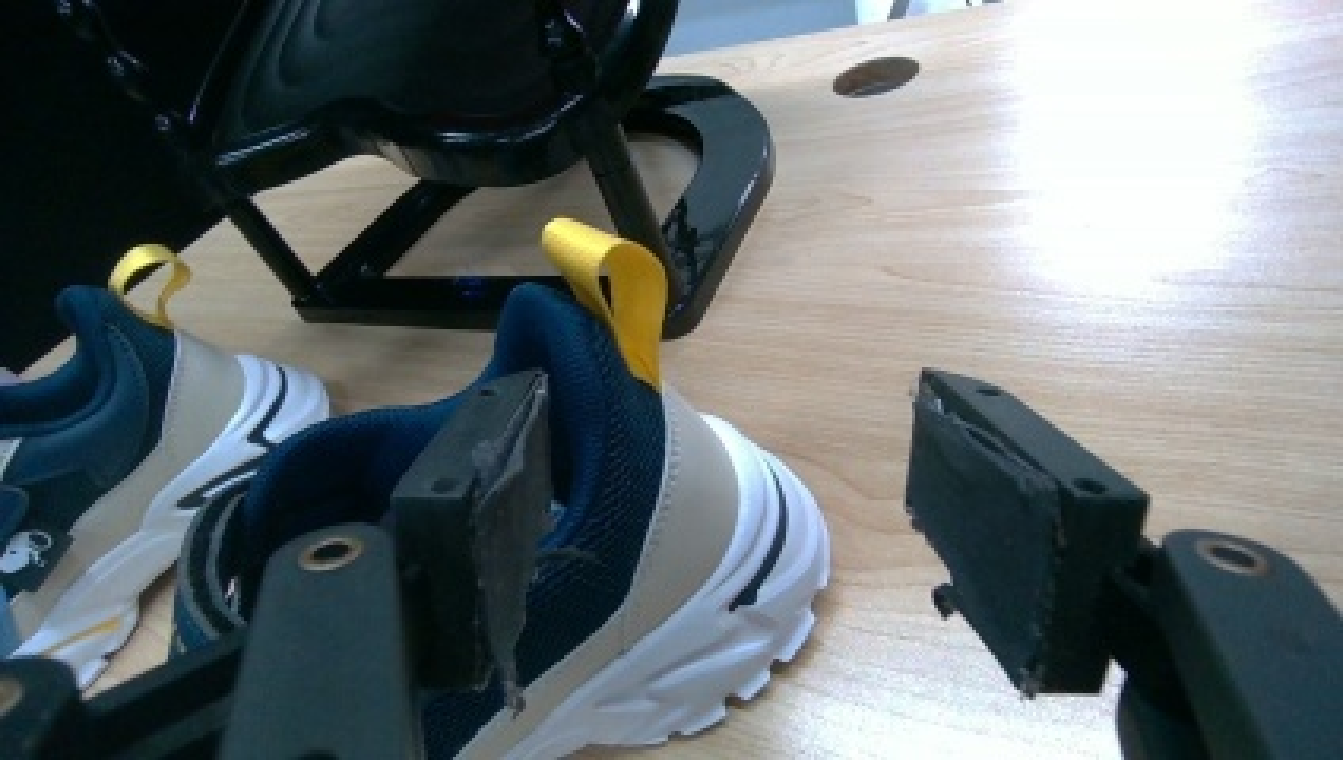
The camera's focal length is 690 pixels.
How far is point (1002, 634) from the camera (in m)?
0.080
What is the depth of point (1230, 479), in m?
0.178
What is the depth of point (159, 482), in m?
0.261
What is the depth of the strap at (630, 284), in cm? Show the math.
Physical size: about 1.6 cm
Opposite edges: (595, 311), (658, 264)
Apparent size = sqrt((658 - 595)^2 + (311 - 264)^2) = 79 px
Distance = focal length * physical size / apparent size = 690 * 1.6 / 79 = 14.0 cm
